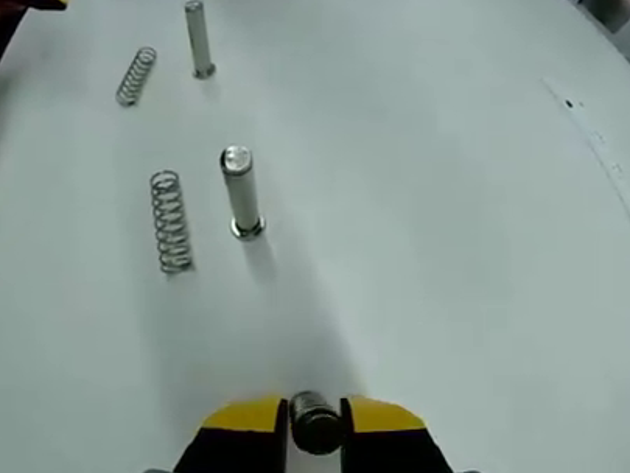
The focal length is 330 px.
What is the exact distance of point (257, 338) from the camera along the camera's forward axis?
140mm

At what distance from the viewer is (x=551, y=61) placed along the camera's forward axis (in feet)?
0.978

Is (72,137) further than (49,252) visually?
Yes

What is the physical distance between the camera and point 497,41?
0.930 ft

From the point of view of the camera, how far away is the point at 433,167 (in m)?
0.190

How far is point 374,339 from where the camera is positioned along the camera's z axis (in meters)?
0.145

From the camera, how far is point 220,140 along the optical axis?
180 millimetres

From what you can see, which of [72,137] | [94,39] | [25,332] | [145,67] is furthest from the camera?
[94,39]

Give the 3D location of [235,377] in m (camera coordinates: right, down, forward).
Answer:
(-0.035, 0.061, 0.132)

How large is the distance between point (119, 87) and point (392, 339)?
244 millimetres

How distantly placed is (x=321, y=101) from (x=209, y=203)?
98mm

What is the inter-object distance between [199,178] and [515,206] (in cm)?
19.5

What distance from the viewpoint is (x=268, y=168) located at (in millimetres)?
175

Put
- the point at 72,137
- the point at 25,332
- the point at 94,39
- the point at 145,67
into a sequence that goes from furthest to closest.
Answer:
1. the point at 94,39
2. the point at 145,67
3. the point at 72,137
4. the point at 25,332

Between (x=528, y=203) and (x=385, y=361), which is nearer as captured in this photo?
(x=385, y=361)

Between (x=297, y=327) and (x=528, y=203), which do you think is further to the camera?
(x=528, y=203)

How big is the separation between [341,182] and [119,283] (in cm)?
12.8

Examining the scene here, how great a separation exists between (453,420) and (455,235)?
99mm

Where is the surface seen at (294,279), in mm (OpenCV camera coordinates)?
(-9, 20, 153)

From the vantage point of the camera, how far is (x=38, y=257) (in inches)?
5.50

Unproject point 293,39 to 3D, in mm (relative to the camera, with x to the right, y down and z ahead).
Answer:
(-16, -156, 227)

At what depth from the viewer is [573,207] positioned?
198 millimetres

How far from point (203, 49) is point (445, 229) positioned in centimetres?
18.8
